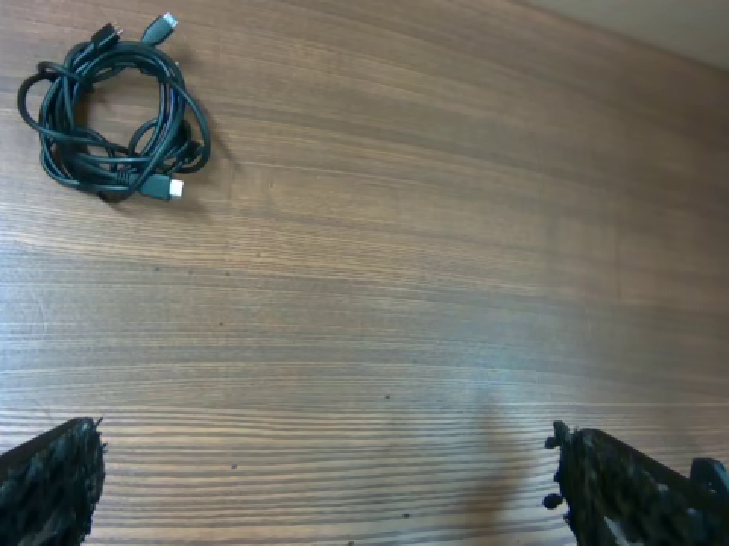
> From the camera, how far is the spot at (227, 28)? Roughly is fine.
47 centimetres
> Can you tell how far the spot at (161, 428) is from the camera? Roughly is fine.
39 centimetres
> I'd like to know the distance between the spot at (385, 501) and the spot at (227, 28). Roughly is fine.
48 centimetres
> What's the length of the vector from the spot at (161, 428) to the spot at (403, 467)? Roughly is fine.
22 centimetres
